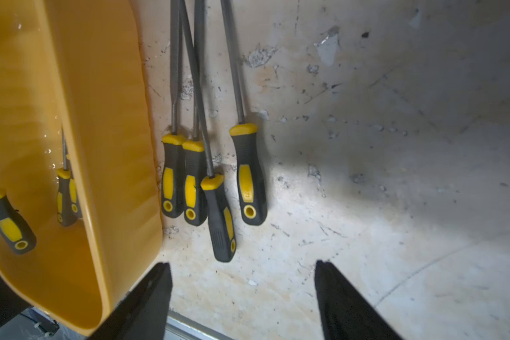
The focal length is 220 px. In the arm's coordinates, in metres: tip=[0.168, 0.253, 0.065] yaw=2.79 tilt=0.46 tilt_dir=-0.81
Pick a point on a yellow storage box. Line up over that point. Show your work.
Yellow storage box: at (21, 74)
Spot straight below the gripper: (277, 210)
Gap right in the image ~ -0.233 m
Gap up in the image ~ 0.083 m
Image right, in the arm's axes = (cos(yaw), sin(yaw)) = (cos(2.79), sin(2.79)) = (-0.939, 0.344)
Image up, in the arm's axes = (-sin(yaw), cos(yaw)) = (-0.344, -0.939)
Move = gap right * image right + gap up * image up = -0.233 * (-0.939, 0.344) + 0.083 * (-0.344, -0.939) = (0.190, -0.158) m
New position = tip + move = (0.168, 0.253) + (0.190, -0.158) = (0.358, 0.095) m
Distance to move = sqrt(0.190**2 + (-0.158)**2) = 0.247 m
Lined up before moving (within 0.02 m)? 0.247 >= 0.02, so no
